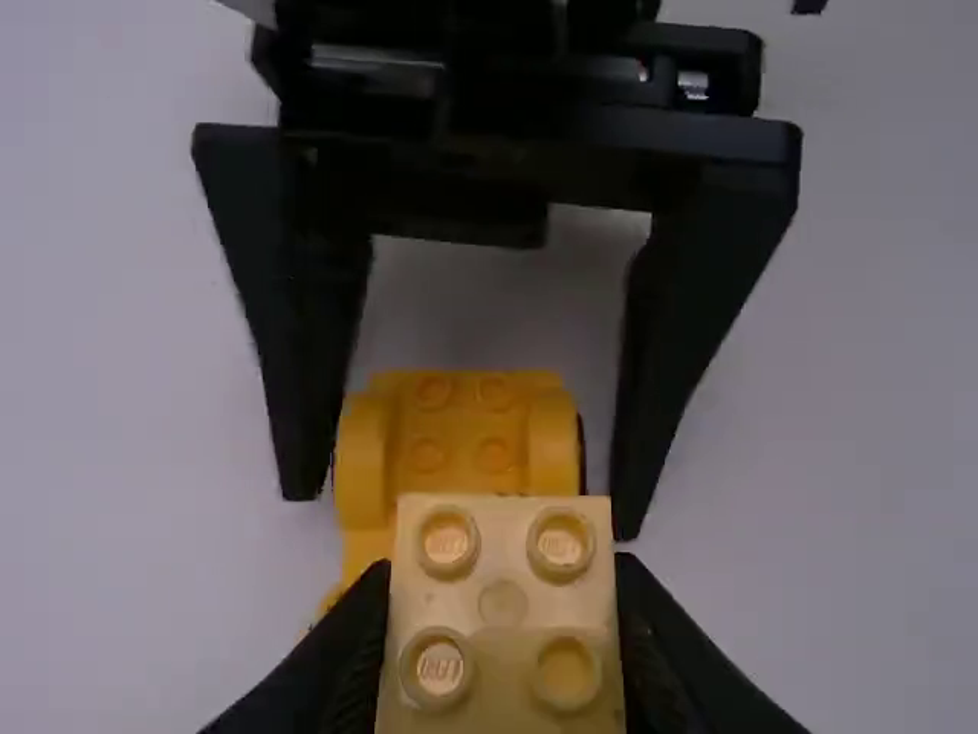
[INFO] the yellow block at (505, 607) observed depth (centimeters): 8
